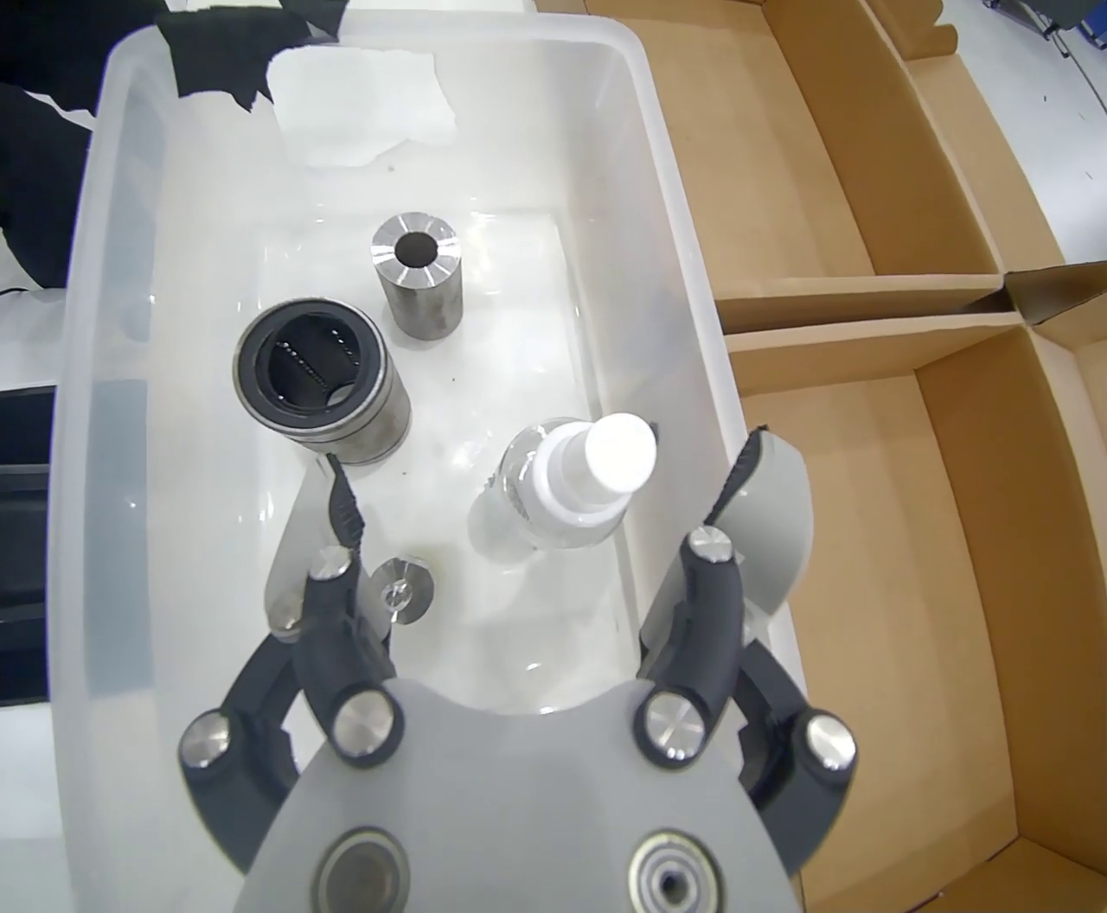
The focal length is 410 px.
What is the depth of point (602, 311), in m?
0.215
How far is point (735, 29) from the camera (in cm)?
30.3
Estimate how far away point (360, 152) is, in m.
0.190
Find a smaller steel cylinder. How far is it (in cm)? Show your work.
Pixel: (417, 252)
Edges: (415, 212), (419, 339)
Size in pixels = √((419 - 415)² + (339 - 212)²) = 127 px
Actual size ≈ 5.9 cm
Depth = focal length · actual size / size in pixels = 410 · 5.9 / 127 = 19.0 cm
